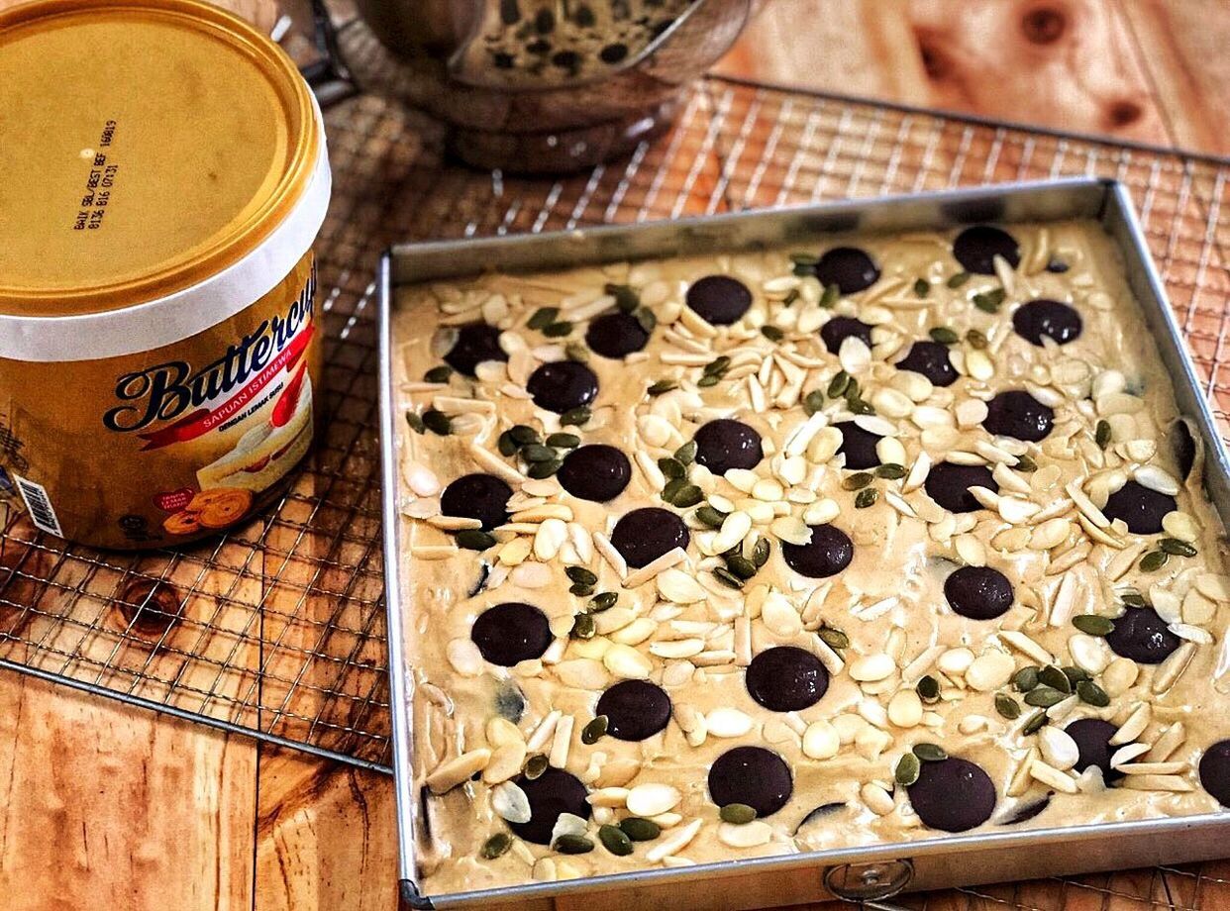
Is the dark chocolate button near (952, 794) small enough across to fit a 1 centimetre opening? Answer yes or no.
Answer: No.
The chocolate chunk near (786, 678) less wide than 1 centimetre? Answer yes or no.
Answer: No.
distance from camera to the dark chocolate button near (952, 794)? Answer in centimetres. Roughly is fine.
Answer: Approx. 60 centimetres.
